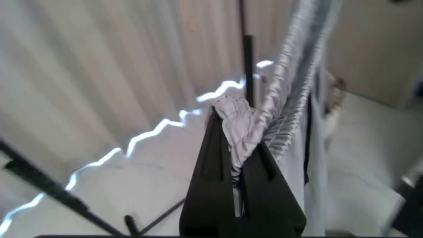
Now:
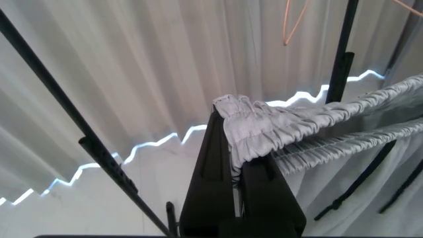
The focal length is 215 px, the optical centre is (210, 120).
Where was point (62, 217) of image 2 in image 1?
out of view
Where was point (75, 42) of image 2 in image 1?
out of view
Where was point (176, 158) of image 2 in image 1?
[124, 171]
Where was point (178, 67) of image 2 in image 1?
[103, 77]
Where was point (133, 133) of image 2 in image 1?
[68, 158]
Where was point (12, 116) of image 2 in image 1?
out of view
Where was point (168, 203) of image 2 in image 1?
[127, 217]
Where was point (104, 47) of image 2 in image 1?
[8, 69]
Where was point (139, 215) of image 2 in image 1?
out of view
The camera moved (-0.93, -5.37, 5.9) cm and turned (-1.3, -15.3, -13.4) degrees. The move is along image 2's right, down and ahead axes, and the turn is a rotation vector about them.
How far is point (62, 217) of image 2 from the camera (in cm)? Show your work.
Match in image 1: out of view, so can't triangulate
Depth by eye ≈ 124.0 cm
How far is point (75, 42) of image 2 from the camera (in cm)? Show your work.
Match in image 1: out of view, so can't triangulate
Depth by eye ≈ 99.5 cm
